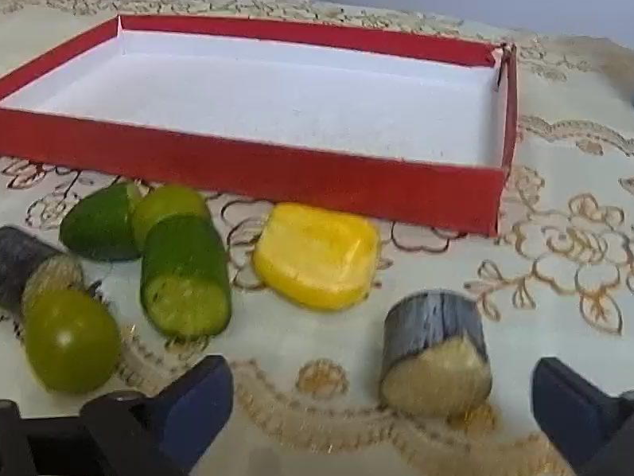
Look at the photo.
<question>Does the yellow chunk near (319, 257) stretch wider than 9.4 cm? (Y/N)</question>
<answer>N.</answer>
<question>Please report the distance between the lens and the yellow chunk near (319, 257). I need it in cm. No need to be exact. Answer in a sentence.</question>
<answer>As far as I can tell, the yellow chunk near (319, 257) is 22 cm from the camera.</answer>
